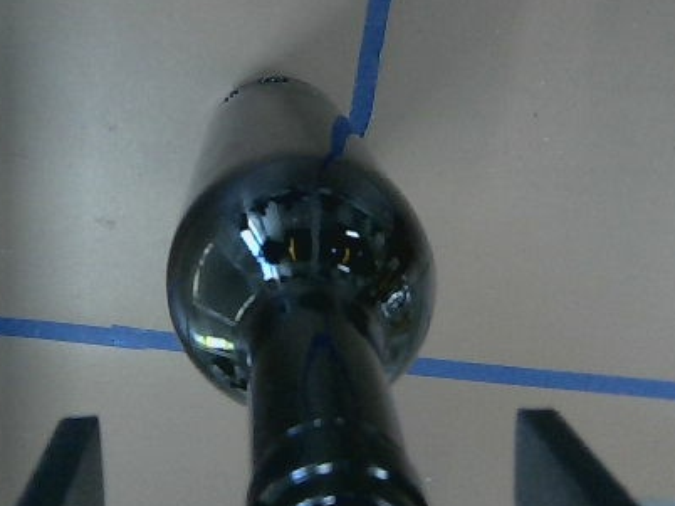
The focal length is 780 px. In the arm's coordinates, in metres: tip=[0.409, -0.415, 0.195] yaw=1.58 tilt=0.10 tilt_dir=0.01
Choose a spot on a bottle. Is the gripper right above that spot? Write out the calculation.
Bottle: at (303, 254)
Spot straight below the gripper: (273, 183)
Offset right in the image ≈ 0.002 m
Offset up in the image ≈ 0.028 m (measured in the arm's xy plane; from this camera angle, the point appears below the landing spot)
Image right, in the arm's axes = (cos(yaw), sin(yaw)) = (cos(1.58), sin(1.58)) = (-0.009, 1.000)
Image up, in the arm's axes = (-sin(yaw), cos(yaw)) = (-1.000, -0.009)
Move = offset right · image right + offset up · image up = 0.002 · (-0.009, 1.000) + 0.028 · (-1.000, -0.009) = (-0.028, 0.002) m
Goal = tip + move = (0.409, -0.415) + (-0.028, 0.002) = (0.381, -0.413) m
Distance to move = √((-0.028)² + 0.002²) = 0.028 m
Lined up (within 0.02 m)? 0.028 ≥ 0.02, so no
